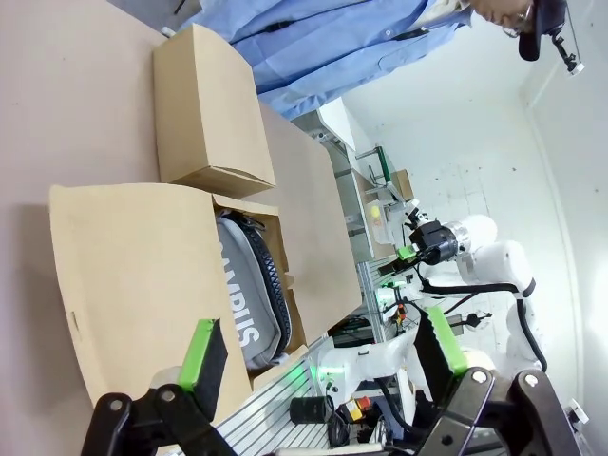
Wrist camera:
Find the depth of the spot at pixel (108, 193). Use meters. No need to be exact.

Roughly 0.27 m from the viewpoint.

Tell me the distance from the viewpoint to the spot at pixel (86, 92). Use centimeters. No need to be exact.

Depth: 33 cm.

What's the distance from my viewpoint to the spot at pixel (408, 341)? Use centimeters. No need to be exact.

Approximately 98 cm.

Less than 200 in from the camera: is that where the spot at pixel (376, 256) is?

yes

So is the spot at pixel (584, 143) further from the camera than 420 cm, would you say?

no

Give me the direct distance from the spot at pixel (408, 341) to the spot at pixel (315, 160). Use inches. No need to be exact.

Close to 25 in.

